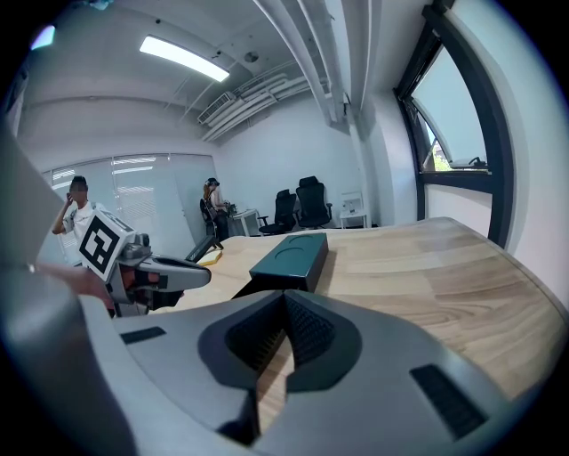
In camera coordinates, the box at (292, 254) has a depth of 1.2 feet.
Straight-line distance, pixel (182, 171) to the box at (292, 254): 10.5 feet.
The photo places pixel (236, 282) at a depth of 1.3 feet.
